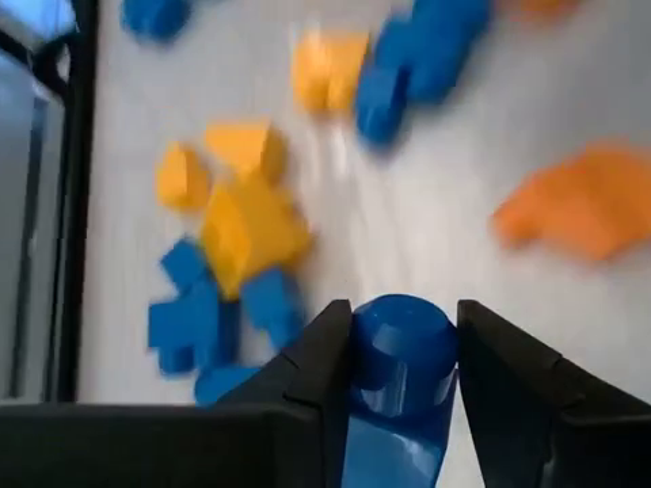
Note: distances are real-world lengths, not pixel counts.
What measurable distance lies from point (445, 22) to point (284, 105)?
152mm

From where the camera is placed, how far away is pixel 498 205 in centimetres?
30.0

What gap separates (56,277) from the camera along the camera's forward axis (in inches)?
16.54

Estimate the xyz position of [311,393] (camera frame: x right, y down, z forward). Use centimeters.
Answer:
(-0.2, 2.1, 6.2)

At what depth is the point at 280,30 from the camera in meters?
0.424

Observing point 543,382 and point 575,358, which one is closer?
point 543,382

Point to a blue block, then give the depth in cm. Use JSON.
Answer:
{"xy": [403, 359], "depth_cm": 8.5}

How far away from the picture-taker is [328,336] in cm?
8.3

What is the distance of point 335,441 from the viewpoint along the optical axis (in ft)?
0.233

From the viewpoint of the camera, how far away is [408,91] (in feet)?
1.088

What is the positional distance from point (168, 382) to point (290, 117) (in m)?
0.245

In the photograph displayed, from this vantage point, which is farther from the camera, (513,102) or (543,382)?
(513,102)

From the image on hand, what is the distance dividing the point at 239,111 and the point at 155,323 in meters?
0.204

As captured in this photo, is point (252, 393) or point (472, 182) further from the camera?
point (472, 182)

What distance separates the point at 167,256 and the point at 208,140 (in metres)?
0.103

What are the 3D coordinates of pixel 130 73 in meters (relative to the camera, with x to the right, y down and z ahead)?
(-0.210, -0.184, 0.487)

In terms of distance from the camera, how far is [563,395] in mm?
59

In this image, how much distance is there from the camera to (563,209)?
0.830 feet
